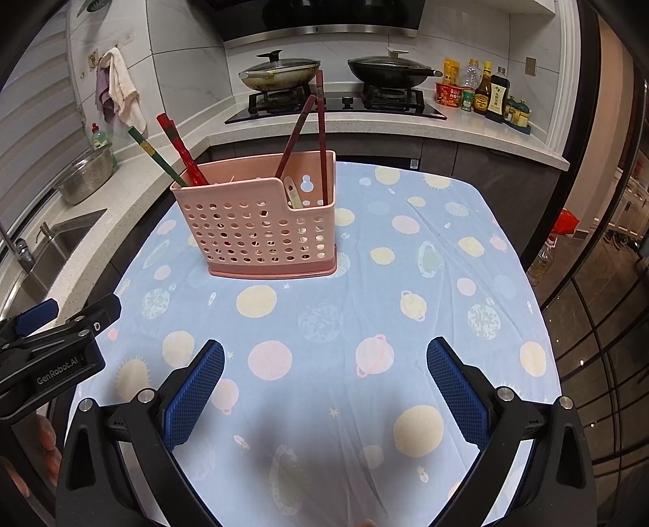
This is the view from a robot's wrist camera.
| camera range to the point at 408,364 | 0.243 meters. |
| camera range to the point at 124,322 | 0.279 meters. |
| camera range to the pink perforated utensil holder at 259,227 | 0.266 meters. |
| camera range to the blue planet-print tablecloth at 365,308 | 0.292 meters. |
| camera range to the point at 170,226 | 0.423 meters. |
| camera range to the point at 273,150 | 0.705 meters. |
